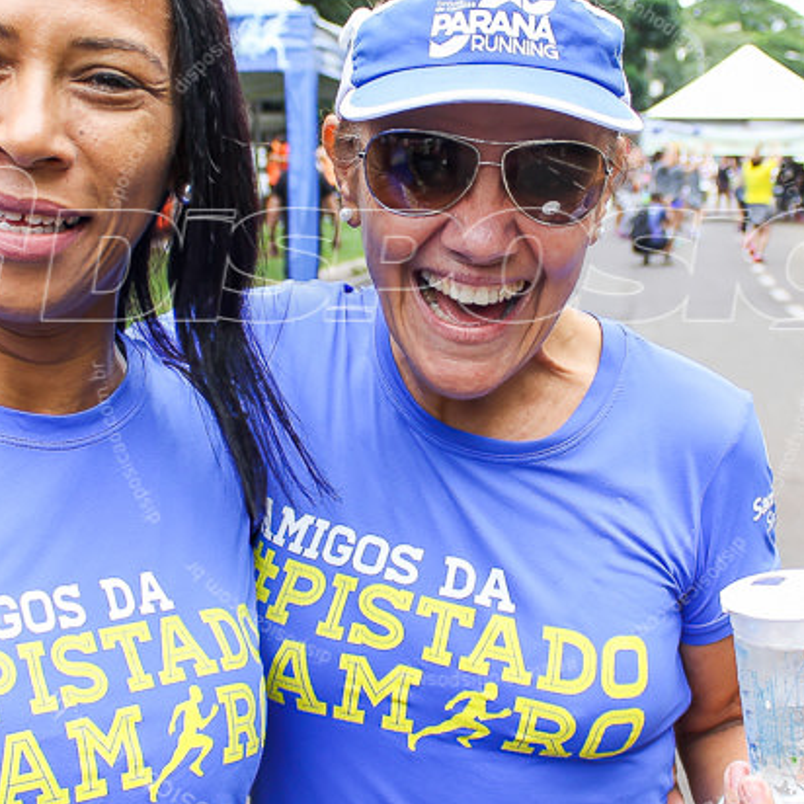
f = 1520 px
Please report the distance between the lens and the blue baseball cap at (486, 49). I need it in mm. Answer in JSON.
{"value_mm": 943}

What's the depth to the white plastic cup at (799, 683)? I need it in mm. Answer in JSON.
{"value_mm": 843}

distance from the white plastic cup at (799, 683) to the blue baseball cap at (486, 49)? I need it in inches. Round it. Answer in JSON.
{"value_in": 17}

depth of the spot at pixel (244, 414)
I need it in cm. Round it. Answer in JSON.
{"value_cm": 100}

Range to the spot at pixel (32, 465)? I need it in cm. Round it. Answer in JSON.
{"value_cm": 89}

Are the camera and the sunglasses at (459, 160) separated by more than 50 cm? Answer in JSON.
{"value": true}

